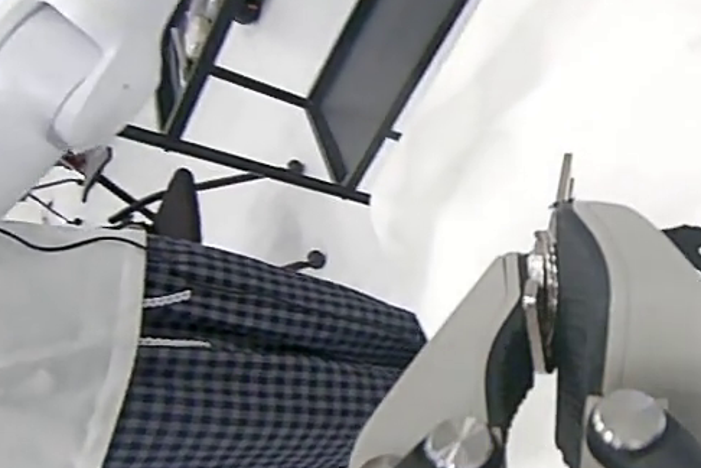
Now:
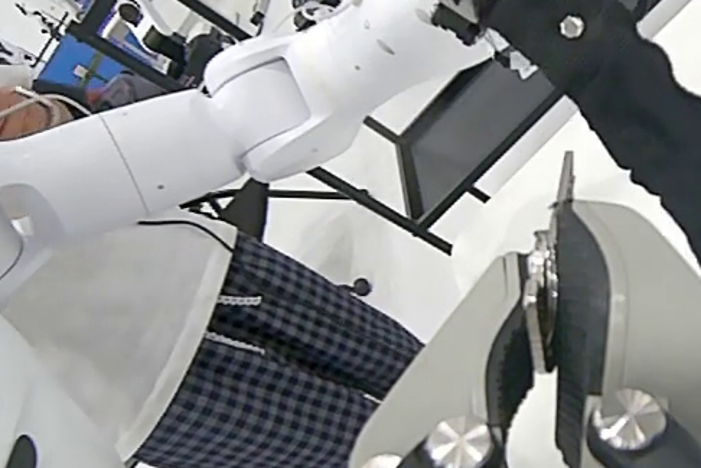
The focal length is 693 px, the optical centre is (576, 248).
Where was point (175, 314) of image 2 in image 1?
[100, 331]
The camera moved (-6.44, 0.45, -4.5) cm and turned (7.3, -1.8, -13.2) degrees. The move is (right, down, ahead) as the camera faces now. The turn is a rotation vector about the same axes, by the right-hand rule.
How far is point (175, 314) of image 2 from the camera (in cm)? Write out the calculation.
Match in image 1: (100, 331)
Lens distortion: too large to triangulate
Depth by eye ~ 93.8 cm
